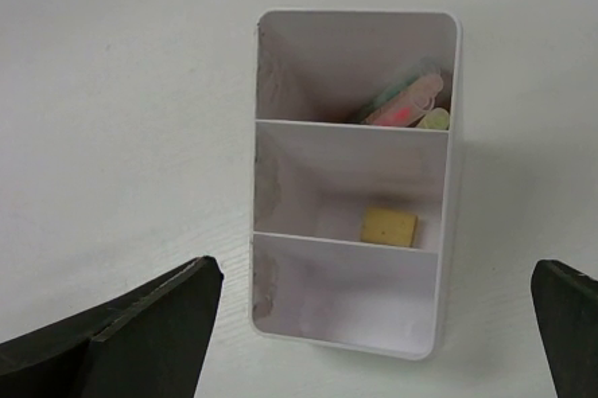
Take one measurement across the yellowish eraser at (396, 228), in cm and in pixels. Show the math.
Real span ≈ 3.3 cm
Edge pixels: (363, 223), (416, 231)
Span in pixels = √((416 - 363)² + (231 - 223)²) = 54 px
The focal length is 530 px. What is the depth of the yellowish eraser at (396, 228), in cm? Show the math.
Distance = focal length · real span / span in pixels = 530 · 3.3 / 54 = 32.4 cm
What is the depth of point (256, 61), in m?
0.25
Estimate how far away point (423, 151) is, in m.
0.26
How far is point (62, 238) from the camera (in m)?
0.38
